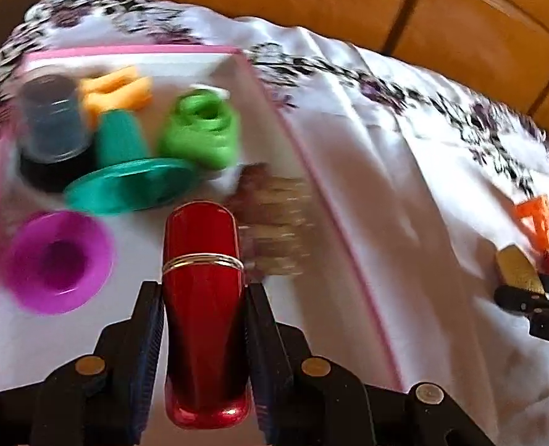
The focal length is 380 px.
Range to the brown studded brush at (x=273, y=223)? Around 7 inches
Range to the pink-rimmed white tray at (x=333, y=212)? Around 9 inches
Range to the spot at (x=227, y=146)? Around 9 inches
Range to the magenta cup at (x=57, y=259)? Around 6 inches
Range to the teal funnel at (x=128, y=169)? Around 8 inches
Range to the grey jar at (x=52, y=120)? Around 7 inches
